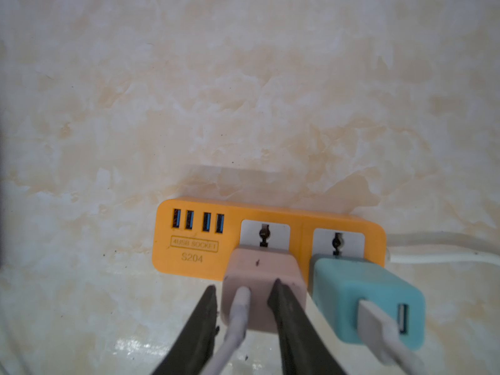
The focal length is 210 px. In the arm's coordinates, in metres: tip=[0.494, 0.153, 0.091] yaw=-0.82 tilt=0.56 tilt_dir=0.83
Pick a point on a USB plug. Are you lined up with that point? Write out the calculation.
USB plug: at (240, 300)
Where the gripper would land: (249, 299)
Offset right in the picture ≈ -0.004 m
Offset up in the picture ≈ 0.003 m
Picture right, in the arm's axes = (cos(yaw), sin(yaw)) = (cos(-0.82), sin(-0.82)) = (0.682, -0.731)
Picture up, in the arm's axes = (-sin(yaw), cos(yaw)) = (0.731, 0.682)
Move = offset right * picture right + offset up * picture up = -0.004 * (0.682, -0.731) + 0.003 * (0.731, 0.682) = (-0.001, 0.005) m
New position = tip + move = (0.494, 0.153) + (-0.001, 0.005) = (0.493, 0.158) m
Distance to move = sqrt((-0.001)^2 + 0.005^2) = 0.005 m
Lined up (within 0.02 m)? 0.005 < 0.02, so yes
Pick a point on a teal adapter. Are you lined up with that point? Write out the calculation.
Teal adapter: at (367, 292)
Where the gripper would land: (249, 299)
Offset right in the picture ≈ 0.056 m
Offset up in the picture ≈ 0.001 m
Picture right, in the arm's axes = (cos(yaw), sin(yaw)) = (cos(-0.82), sin(-0.82)) = (0.682, -0.731)
Picture up, in the arm's axes = (-sin(yaw), cos(yaw)) = (0.731, 0.682)
Move = offset right * picture right + offset up * picture up = 0.056 * (0.682, -0.731) + 0.001 * (0.731, 0.682) = (0.039, -0.040) m
New position = tip + move = (0.494, 0.153) + (0.039, -0.040) = (0.533, 0.113) m
Distance to move = sqrt(0.039^2 + (-0.040)^2) = 0.056 m
Lined up (within 0.02 m)? 0.056 >= 0.02, so no
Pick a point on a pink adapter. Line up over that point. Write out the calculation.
Pink adapter: at (261, 266)
Where the gripper would land: (249, 299)
Offset right in the picture ≈ 0.005 m
Offset up in the picture ≈ 0.009 m
Picture right, in the arm's axes = (cos(yaw), sin(yaw)) = (cos(-0.82), sin(-0.82)) = (0.682, -0.731)
Picture up, in the arm's axes = (-sin(yaw), cos(yaw)) = (0.731, 0.682)
Move = offset right * picture right + offset up * picture up = 0.005 * (0.682, -0.731) + 0.009 * (0.731, 0.682) = (0.010, 0.002) m
New position = tip + move = (0.494, 0.153) + (0.010, 0.002) = (0.504, 0.155) m
Distance to move = sqrt(0.010^2 + 0.002^2) = 0.010 m
Lined up to begin with (within 0.02 m)? 0.010 < 0.02, so yes
